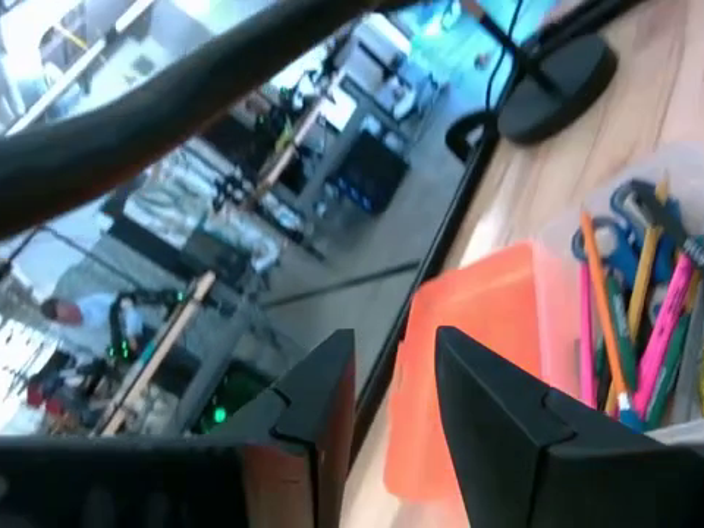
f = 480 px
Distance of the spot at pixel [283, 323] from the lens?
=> I'd estimate 3696 millimeters.
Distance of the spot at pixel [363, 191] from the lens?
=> I'd estimate 3642 millimeters.
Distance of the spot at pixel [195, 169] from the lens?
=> I'd estimate 3796 millimeters.
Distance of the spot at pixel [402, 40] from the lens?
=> I'd estimate 4505 millimeters.
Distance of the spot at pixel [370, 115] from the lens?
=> I'd estimate 4150 millimeters.
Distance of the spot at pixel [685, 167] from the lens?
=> I'd estimate 359 millimeters.
